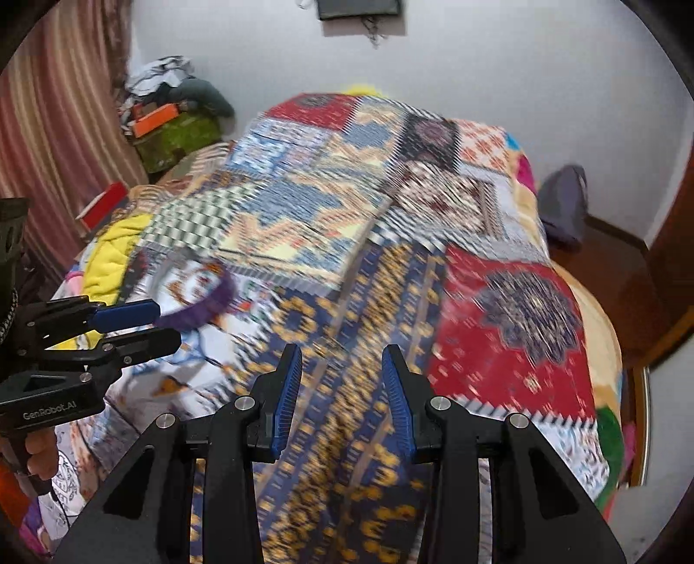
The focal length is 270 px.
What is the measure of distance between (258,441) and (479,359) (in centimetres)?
16.0

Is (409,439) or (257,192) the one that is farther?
(257,192)

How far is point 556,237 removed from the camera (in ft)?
3.169

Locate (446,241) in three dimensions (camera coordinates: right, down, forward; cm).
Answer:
(12.4, -5.1, 28.4)

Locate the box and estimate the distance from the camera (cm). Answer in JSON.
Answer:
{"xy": [191, 282], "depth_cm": 25.4}

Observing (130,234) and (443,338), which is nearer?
(443,338)

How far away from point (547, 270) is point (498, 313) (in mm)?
117

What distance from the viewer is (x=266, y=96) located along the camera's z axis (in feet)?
4.083

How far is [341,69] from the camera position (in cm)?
103.1

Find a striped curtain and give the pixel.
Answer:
[57, 130]

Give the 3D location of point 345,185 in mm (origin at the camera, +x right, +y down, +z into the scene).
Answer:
(12, -156, 394)

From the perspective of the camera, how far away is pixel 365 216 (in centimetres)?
30.7

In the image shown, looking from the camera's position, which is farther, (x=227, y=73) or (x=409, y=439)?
(x=227, y=73)

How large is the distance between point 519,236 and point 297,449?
0.435 m

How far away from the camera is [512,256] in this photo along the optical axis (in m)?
0.287

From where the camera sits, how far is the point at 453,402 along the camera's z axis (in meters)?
0.075

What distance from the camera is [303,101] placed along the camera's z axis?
24.17 inches

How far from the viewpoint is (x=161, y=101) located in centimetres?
100.0

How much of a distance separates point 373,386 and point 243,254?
0.193m
